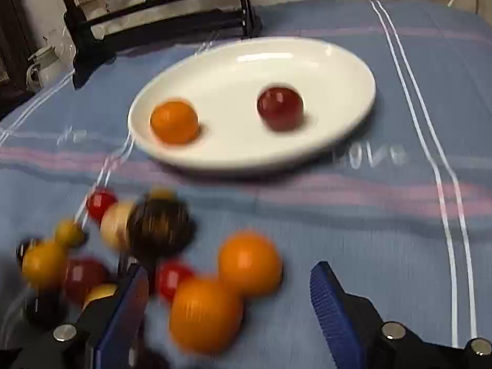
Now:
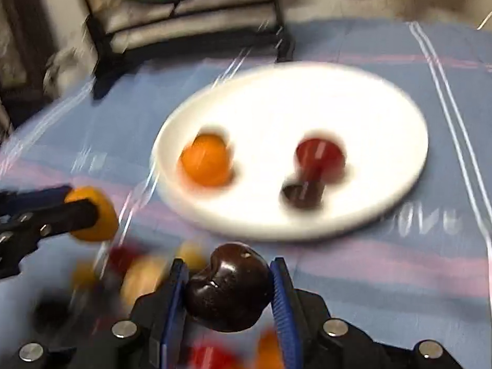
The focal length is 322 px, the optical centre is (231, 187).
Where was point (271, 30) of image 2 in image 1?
[238, 11]
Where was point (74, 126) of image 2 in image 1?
[57, 110]
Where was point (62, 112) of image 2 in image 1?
[44, 99]
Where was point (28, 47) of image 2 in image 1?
[10, 48]
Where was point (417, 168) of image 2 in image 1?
[364, 111]
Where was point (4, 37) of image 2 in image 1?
out of view
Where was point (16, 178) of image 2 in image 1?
[2, 162]
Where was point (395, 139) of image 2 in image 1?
[347, 93]
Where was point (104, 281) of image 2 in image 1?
[85, 229]
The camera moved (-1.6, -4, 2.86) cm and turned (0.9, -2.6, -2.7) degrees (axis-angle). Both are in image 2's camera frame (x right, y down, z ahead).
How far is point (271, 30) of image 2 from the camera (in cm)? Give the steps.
Same point in image 1: (238, 11)
Lens distortion: too large to triangulate
Estimated depth ≈ 45.2 cm
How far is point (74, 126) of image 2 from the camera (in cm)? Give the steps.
Same point in image 1: (57, 110)
Lens distortion: too large to triangulate
Estimated depth ≈ 46.7 cm
